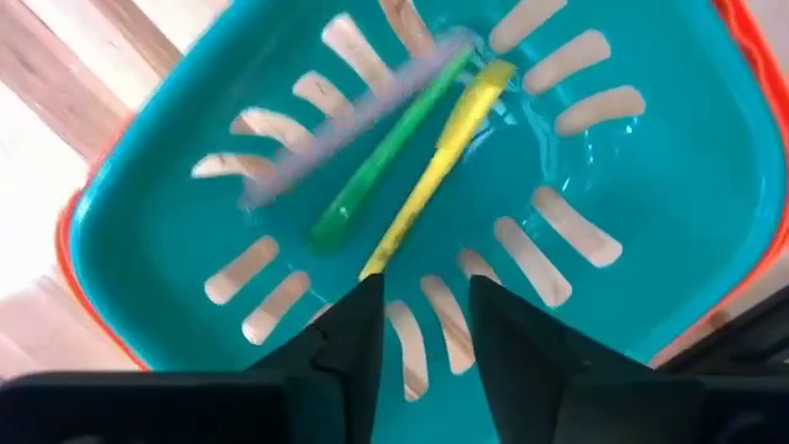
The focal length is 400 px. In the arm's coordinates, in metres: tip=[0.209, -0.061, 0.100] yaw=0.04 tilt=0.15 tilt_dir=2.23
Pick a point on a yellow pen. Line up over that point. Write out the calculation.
Yellow pen: pixel (432, 167)
Spot straight below the gripper: (434, 214)
Error right in the picture ≈ -0.002 m
Error up in the picture ≈ 0.026 m
Picture right, in the arm's axes = (cos(yaw), sin(yaw)) = (cos(0.04), sin(0.04)) = (0.999, 0.040)
Picture up, in the arm's axes = (-sin(yaw), cos(yaw)) = (-0.040, 0.999)
Move = error right × picture right + error up × picture up = -0.002 × (0.999, 0.040) + 0.026 × (-0.040, 0.999) = (-0.003, 0.026) m
Target = tip + move = (0.209, -0.061) + (-0.003, 0.026) = (0.206, -0.035) m
Distance to move = √((-0.003)² + 0.026²) = 0.026 m
Lined up already (within 0.02 m)? 0.026 ≥ 0.02, so no
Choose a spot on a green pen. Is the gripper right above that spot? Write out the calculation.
Green pen: pixel (392, 148)
Spot straight below the gripper: (434, 214)
Error right in the picture ≈ -0.022 m
Error up in the picture ≈ 0.036 m
Picture right, in the arm's axes = (cos(yaw), sin(yaw)) = (cos(0.04), sin(0.04)) = (0.999, 0.040)
Picture up, in the arm's axes = (-sin(yaw), cos(yaw)) = (-0.040, 0.999)
Move = error right × picture right + error up × picture up = -0.022 × (0.999, 0.040) + 0.036 × (-0.040, 0.999) = (-0.023, 0.035) m
Target = tip + move = (0.209, -0.061) + (-0.023, 0.035) = (0.186, -0.026) m
Distance to move = √((-0.023)² + 0.035²) = 0.042 m
Lined up (within 0.02 m)? 0.042 ≥ 0.02, so no
